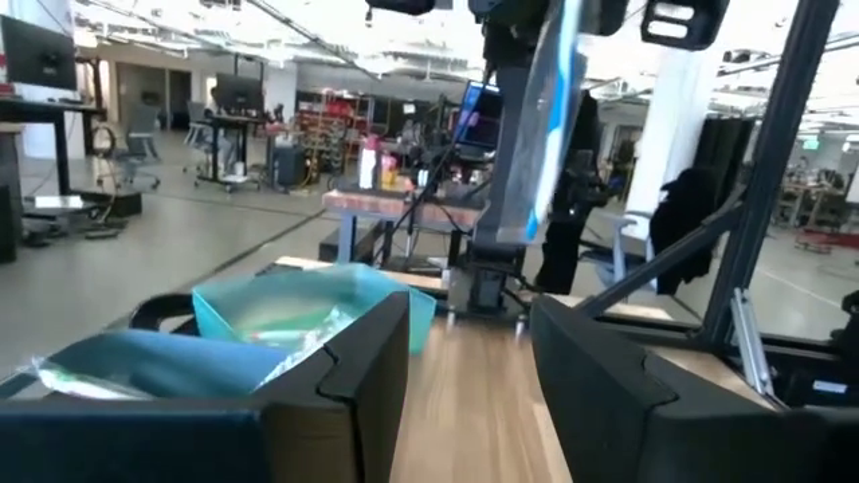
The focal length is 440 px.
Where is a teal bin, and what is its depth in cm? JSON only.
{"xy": [287, 309], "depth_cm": 62.9}
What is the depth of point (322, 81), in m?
5.357
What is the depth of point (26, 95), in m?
3.336
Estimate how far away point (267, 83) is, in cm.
540.6
